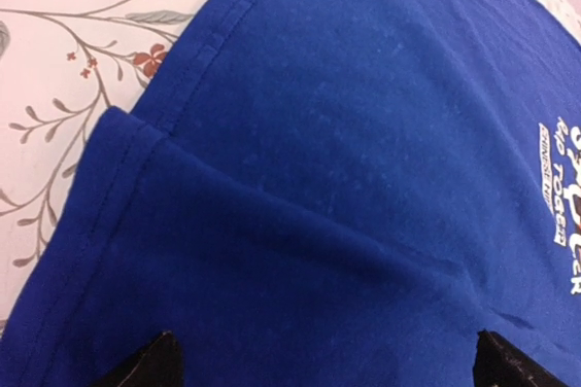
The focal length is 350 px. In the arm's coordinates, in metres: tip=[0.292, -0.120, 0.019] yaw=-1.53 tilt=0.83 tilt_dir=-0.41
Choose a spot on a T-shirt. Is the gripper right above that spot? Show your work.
T-shirt: pixel (374, 165)
Going straight down, the gripper lands at: (302, 344)
Gap right in the picture ≈ 0.032 m
Gap up in the picture ≈ 0.069 m
Picture right, in the arm's axes = (cos(yaw), sin(yaw)) = (cos(-1.53), sin(-1.53)) = (0.041, -0.999)
Picture up, in the arm's axes = (-sin(yaw), cos(yaw)) = (0.999, 0.041)
Move = gap right × picture right + gap up × picture up = 0.032 × (0.041, -0.999) + 0.069 × (0.999, 0.041) = (0.070, -0.029) m
Target = tip + move = (0.292, -0.120) + (0.070, -0.029) = (0.362, -0.149) m
Distance to move = √(0.070² + (-0.029)²) = 0.076 m
Lined up (within 0.02 m)? 0.076 ≥ 0.02, so no
